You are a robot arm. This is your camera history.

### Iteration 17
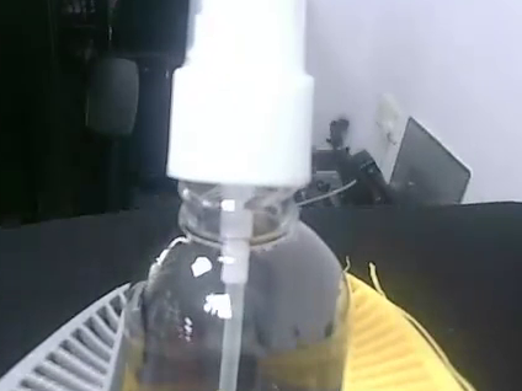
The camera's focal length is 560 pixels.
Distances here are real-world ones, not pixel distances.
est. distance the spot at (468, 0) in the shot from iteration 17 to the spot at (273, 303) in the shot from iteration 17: 112.9cm

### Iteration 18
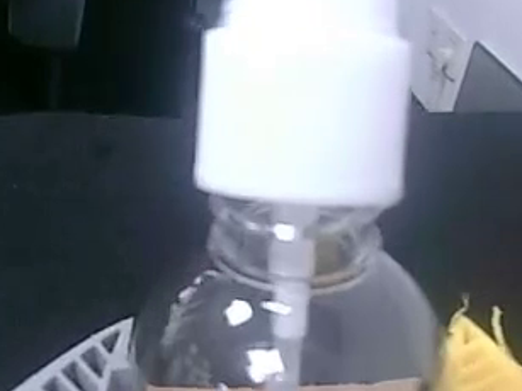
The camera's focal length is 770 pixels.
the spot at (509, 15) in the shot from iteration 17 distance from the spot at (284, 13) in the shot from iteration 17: 102.9cm
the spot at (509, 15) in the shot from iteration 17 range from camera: 98.8cm
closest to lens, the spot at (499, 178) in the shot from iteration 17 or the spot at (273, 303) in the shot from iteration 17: The spot at (273, 303) in the shot from iteration 17
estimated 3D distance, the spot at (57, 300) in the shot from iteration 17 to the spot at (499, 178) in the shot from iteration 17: 92.0cm
